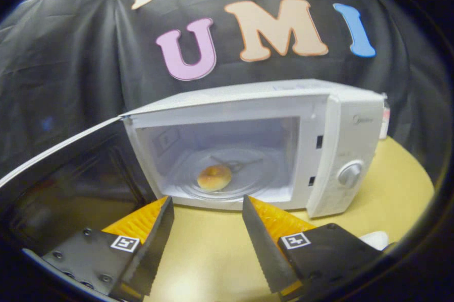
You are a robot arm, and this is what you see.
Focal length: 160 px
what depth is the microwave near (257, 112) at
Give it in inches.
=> about 8.4 in
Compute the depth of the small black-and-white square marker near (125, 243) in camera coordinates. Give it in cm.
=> about 5.9 cm
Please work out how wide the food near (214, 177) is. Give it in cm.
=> about 7.3 cm
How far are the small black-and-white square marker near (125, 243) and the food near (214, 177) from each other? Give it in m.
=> about 0.287 m
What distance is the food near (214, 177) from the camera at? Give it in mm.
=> about 336 mm
